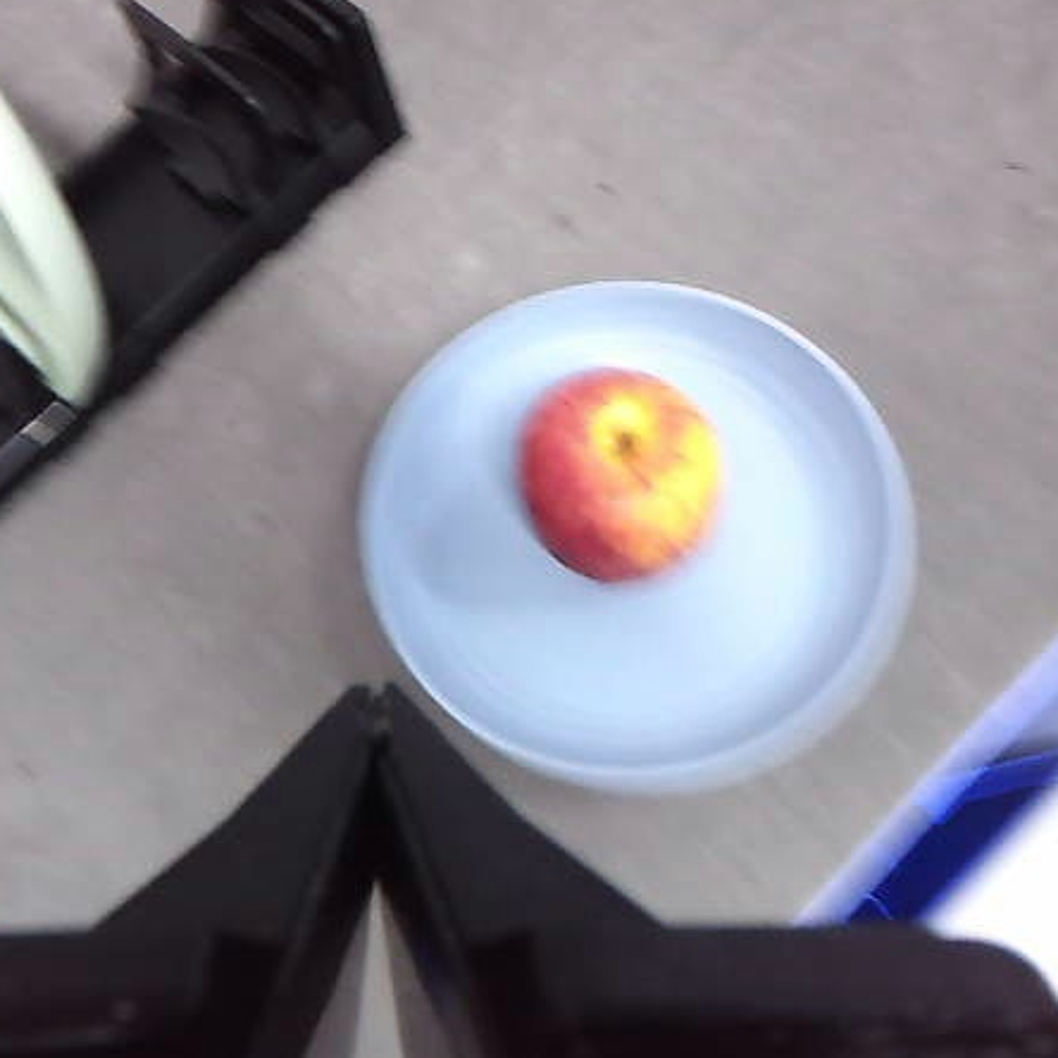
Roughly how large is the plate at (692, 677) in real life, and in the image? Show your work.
Physical size: about 20.6 cm
Edges: (361, 536), (913, 536)
Apparent size = 913 - 361 = 552 px
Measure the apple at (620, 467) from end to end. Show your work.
Physical size: about 8.3 cm
Edges: (620, 370), (620, 580)
Apparent size = 580 - 370 = 210 px
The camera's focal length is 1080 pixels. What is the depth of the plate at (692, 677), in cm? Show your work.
Depth = focal length * physical size / apparent size = 1080 * 20.6 / 552 = 40.3 cm
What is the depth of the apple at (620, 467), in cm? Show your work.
Depth = focal length * physical size / apparent size = 1080 * 8.3 / 210 = 42.7 cm
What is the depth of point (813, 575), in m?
0.407
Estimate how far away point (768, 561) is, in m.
0.413
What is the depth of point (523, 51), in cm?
53.6
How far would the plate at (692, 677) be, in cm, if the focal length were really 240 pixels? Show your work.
Depth = focal length * physical size / apparent size = 240 * 20.6 / 552 = 9.0 cm
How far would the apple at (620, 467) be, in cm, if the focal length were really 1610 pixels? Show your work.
Depth = focal length * physical size / apparent size = 1610 * 8.3 / 210 = 63.6 cm
